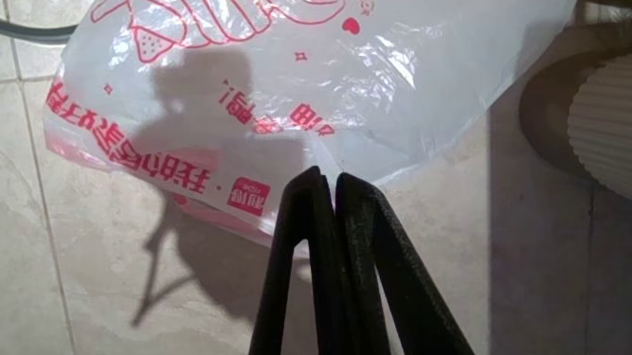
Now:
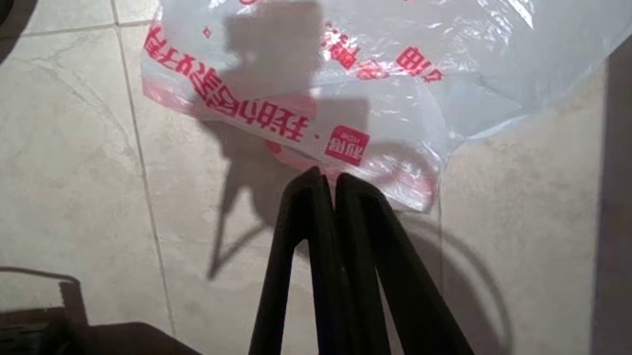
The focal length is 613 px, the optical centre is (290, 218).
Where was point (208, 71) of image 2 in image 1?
[111, 126]
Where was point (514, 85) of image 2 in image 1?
[401, 138]
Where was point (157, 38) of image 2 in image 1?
[59, 93]
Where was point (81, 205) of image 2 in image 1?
out of view
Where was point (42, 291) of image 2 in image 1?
out of view
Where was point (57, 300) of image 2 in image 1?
out of view
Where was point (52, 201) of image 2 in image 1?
out of view
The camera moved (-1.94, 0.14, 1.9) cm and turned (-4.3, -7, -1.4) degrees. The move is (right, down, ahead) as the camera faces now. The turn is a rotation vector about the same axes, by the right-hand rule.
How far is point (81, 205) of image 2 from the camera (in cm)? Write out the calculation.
In image 1: out of view, so can't triangulate
Depth by eye ≈ 64.4 cm
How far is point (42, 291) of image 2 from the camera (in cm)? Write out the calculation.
In image 1: out of view, so can't triangulate
Depth by eye ≈ 67.2 cm
